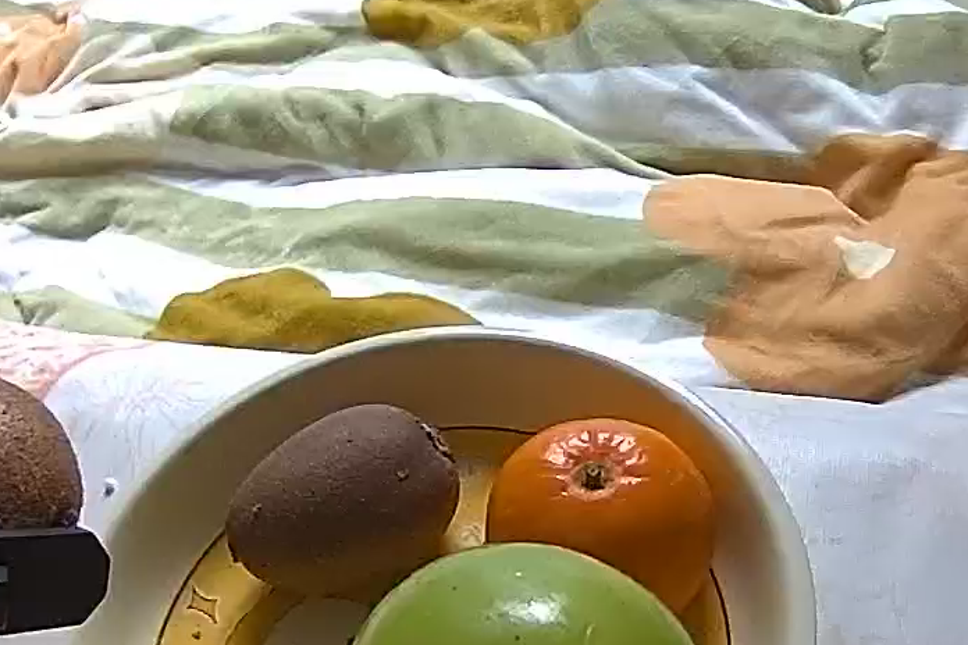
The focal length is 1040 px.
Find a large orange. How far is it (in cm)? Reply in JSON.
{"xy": [608, 488], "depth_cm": 24.6}
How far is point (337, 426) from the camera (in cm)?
28.2
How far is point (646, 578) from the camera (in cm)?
24.3
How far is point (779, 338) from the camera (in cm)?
57.3
